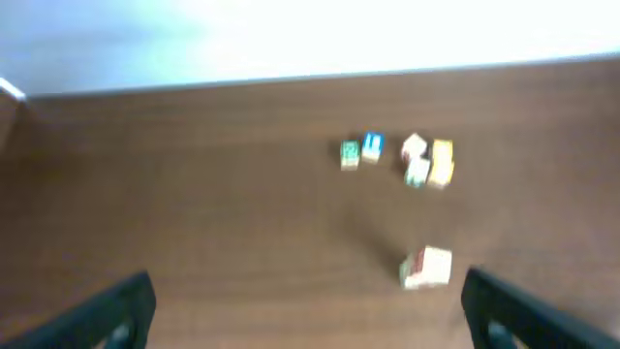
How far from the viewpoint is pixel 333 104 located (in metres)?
0.609

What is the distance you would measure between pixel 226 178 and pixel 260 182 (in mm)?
61

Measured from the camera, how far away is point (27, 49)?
53.4cm

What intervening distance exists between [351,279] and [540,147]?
41.2cm

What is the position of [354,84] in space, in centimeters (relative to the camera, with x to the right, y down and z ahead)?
(8.6, -18.0, 62.6)

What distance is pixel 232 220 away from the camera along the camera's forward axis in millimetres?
518

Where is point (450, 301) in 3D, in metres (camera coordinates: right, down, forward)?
(0.204, 0.184, 0.455)

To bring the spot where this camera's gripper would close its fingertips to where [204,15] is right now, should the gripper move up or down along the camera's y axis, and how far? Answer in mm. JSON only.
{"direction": "up", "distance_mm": 289}

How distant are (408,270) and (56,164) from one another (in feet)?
2.099

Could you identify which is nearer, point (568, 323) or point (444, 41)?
point (568, 323)

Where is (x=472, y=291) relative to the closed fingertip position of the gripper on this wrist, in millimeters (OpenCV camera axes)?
(48, 0, -5)

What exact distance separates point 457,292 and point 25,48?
80.6cm

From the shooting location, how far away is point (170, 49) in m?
0.554

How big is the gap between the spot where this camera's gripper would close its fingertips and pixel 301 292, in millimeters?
399

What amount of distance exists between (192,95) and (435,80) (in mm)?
487

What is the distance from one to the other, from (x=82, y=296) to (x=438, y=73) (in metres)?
0.738

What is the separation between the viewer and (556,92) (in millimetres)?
603

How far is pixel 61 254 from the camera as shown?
504 mm

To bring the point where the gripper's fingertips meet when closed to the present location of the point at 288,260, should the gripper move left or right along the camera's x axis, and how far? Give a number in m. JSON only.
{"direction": "left", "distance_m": 0.034}

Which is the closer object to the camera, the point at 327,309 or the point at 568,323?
the point at 568,323

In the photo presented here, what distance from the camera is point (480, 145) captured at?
560mm

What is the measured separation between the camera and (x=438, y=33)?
1.826 feet

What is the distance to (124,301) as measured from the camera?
0.264 feet

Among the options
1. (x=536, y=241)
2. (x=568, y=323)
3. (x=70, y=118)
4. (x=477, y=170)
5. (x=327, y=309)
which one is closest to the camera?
(x=568, y=323)

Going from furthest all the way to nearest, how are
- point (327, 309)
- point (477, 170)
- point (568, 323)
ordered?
point (477, 170)
point (327, 309)
point (568, 323)

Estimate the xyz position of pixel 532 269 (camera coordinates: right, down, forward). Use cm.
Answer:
(33.5, 14.1, 47.0)

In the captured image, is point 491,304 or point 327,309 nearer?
point 491,304
